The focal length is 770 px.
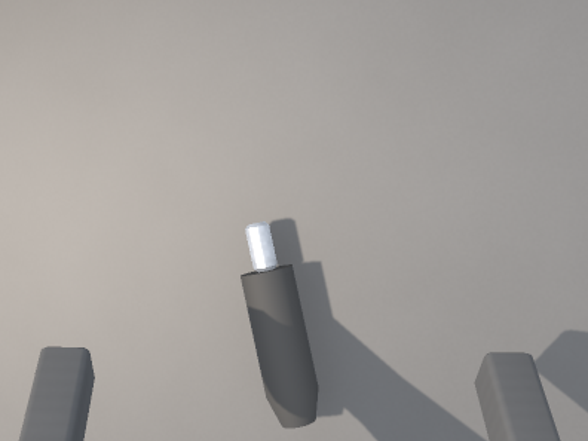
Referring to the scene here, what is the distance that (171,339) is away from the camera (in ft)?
0.624

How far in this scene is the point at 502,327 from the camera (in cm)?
16.8

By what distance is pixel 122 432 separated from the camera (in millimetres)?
196

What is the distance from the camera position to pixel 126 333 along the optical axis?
0.635ft

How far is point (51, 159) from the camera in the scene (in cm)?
19.6

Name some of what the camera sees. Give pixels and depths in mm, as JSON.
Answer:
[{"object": "plug", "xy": [279, 333], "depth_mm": 170}, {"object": "bin", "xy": [309, 72], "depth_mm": 176}]

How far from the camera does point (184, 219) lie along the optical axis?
18.7 centimetres

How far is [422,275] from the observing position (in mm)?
172
